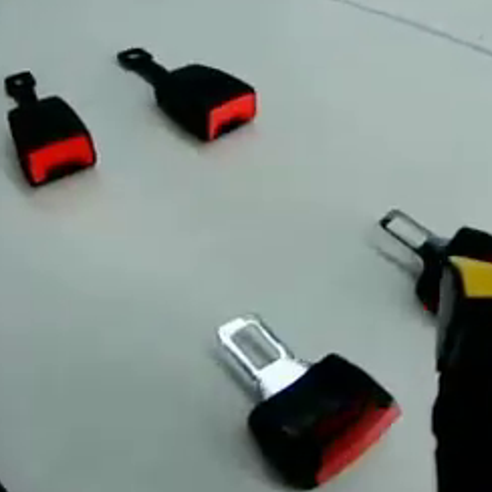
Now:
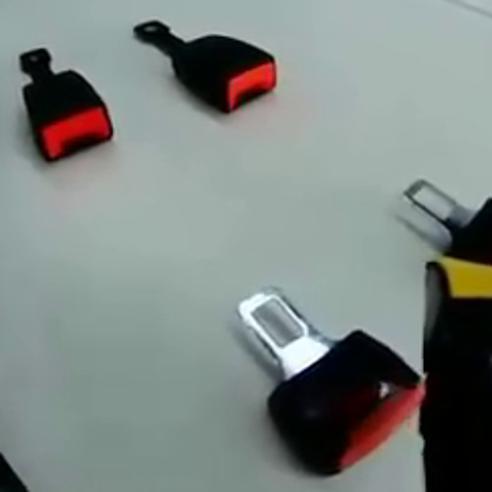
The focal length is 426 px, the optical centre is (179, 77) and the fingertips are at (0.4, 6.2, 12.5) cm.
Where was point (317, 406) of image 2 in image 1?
[295, 424]
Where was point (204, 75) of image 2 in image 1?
[186, 104]
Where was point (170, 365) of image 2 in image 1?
[152, 386]
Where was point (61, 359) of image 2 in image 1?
[47, 378]
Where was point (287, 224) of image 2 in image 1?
[264, 251]
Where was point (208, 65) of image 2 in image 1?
[190, 95]
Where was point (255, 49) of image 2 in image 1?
[236, 80]
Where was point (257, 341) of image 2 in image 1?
[235, 364]
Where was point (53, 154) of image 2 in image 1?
[38, 179]
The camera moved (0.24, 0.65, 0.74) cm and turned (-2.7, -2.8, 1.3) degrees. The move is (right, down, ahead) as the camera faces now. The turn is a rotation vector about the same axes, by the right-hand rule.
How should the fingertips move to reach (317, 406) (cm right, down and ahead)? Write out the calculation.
Match in image 1: (295, 424)
Lens distortion: too large to triangulate
Depth by eye ≈ 10.9 cm
Right of the camera ≈ 4.8 cm
Down from the camera ≈ 11.4 cm
Offset = (right, down, depth) − fingertips = (4.8, 11.4, 10.9) − (0.4, 6.2, 12.5) = (4.4, 5.2, -1.6) cm
Between the fingers? no
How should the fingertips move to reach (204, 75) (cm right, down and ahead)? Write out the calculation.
Match in image 1: (186, 104)
Lens distortion: small
With the camera's turn undone = (186, 104) rotated by (2.7, 2.8, -1.3) degrees = (207, 84)
Shift in y = 84 − 75 = 9 px, too small to triangulate
Depth by eye ≈ 29.4 cm
Right of the camera = (x − centre x) × depth / focal length = (204 − 179) × 29.4 / 426 = 1.7 cm
Down from the camera = (y − centre y) × depth / focal length = (75 − 77) × 29.4 / 426 = -0.1 cm
Offset = (right, down, depth) − fingertips = (1.7, -0.1, 29.4) − (0.4, 6.2, 12.5) = (1.3, -6.3, 16.9) cm
Between the fingers? no
